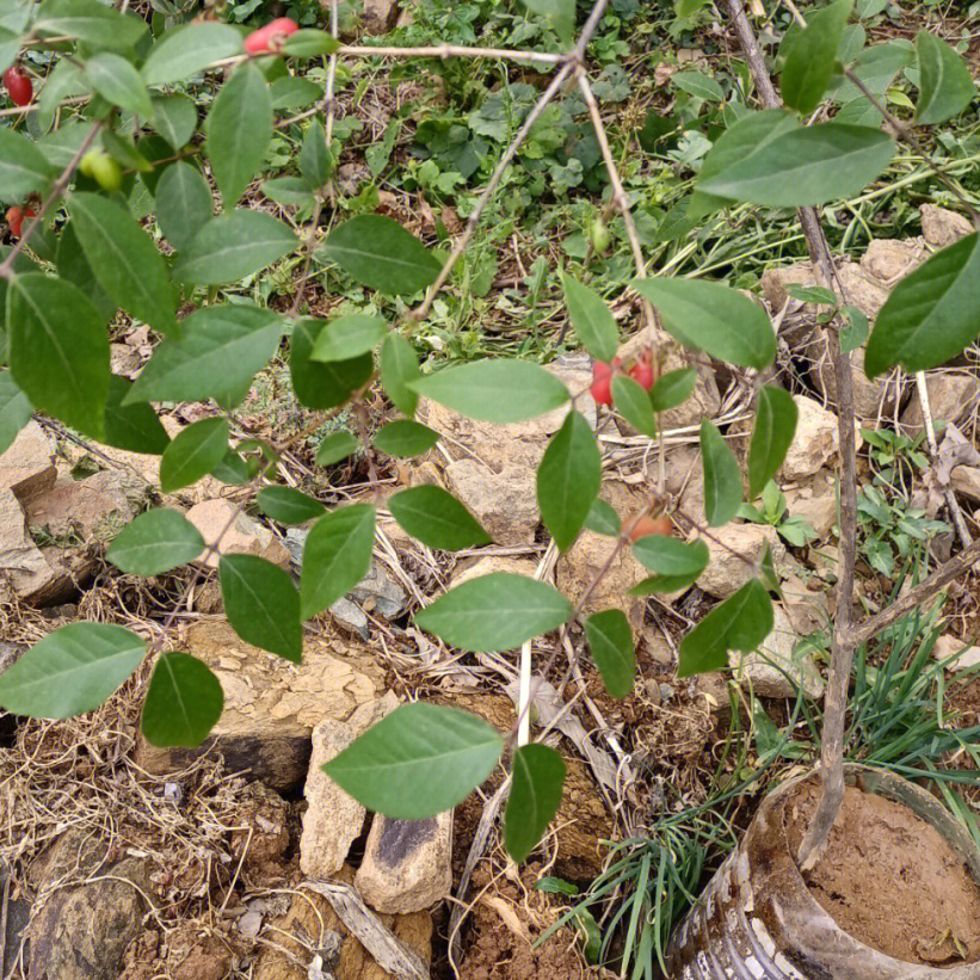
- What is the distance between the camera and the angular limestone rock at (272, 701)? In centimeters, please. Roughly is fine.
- 81 cm
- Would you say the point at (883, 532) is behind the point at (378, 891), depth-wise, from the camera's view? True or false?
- True
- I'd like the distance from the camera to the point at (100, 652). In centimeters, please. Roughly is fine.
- 42 cm
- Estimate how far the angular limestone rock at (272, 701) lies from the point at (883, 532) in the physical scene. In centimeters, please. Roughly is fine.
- 49 cm
